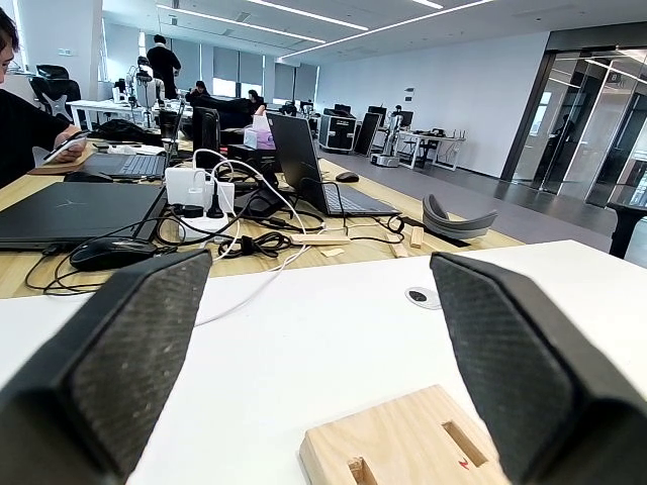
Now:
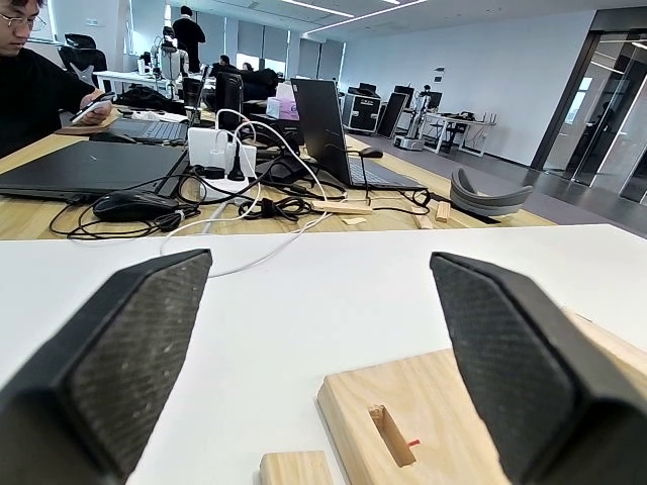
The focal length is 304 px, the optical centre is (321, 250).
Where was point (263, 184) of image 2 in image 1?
[242, 219]
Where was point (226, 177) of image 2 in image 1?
[205, 215]
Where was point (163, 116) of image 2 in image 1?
[139, 149]
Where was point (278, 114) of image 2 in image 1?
[255, 145]
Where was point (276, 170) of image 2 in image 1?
[254, 204]
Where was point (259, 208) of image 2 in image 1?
[239, 246]
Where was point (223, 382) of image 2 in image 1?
[206, 443]
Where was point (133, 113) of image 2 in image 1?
[109, 147]
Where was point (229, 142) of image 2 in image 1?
[207, 181]
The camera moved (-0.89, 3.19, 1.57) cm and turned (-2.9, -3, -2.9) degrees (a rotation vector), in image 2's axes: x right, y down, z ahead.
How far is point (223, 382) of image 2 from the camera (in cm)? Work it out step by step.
Same point in image 1: (206, 443)
Lens distortion: small
Corrected for the turn = (206, 443) rotated by (2.9, 3, 2.9) degrees = (218, 413)
Shift in y = 413 − 382 = 31 px
Pixels from centre = 413 − 250 = 163 px
Depth = (focal length × move down − pixels from centre × move ahead) / shift = (304 × 3.19 − 163 × 1.57) / 31 = (969.76 − 255.91) / 31 = 713.85 / 31 = 23.0 cm
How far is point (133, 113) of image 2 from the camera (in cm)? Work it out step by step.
Same point in image 1: (109, 147)
Lens distortion: small
Corrected for the turn = (109, 147) rotated by (2.9, 3, 2.9) degrees = (134, 123)
Shift in y = 123 − 113 = 10 px
Pixels from centre = 123 − 250 = -127 px
Depth = (focal length × move down − pixels from centre × move ahead) / shift = (304 × 3.19 − (-127) × 1.57) / 10 = (969.76 − (-199.39)) / 10 = 1169.15 / 10 = 116.9 cm
